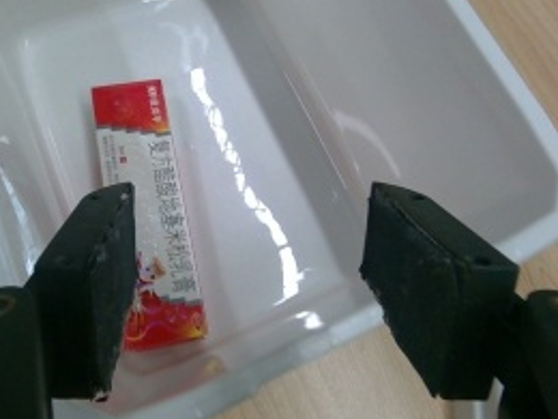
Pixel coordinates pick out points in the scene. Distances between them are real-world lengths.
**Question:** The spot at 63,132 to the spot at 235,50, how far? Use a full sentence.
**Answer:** As the crow flies, the spot at 63,132 to the spot at 235,50 is 12.0 centimetres.

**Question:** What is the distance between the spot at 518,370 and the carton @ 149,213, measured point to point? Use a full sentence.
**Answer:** The actual distance between the spot at 518,370 and the carton @ 149,213 is close to 18.6 centimetres.

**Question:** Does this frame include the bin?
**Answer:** Yes

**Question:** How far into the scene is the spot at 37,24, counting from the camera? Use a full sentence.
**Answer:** Relative to the camera, the spot at 37,24 sits at a depth of 27.0 centimetres.

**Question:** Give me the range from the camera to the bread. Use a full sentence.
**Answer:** I'd need a view that shows the bread, and this one doesn't.

